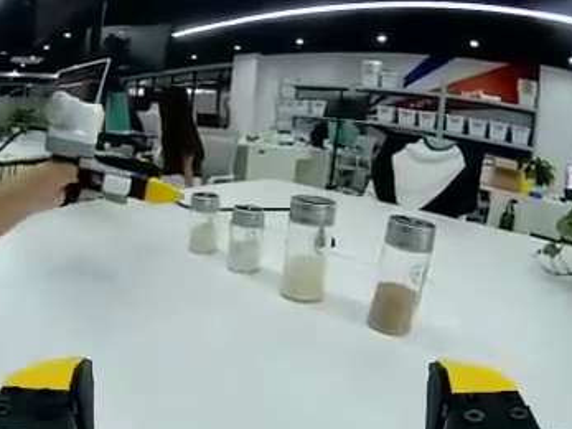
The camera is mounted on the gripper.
- depth reading for pixel <478, 51>: 417 centimetres
- depth reading for pixel <244, 330>: 34 centimetres
- depth reading for pixel <231, 48>: 553 centimetres
- depth reading for pixel <131, 367>: 25 centimetres
- depth reading for pixel <493, 164>: 256 centimetres
- depth reading for pixel <182, 18>: 451 centimetres
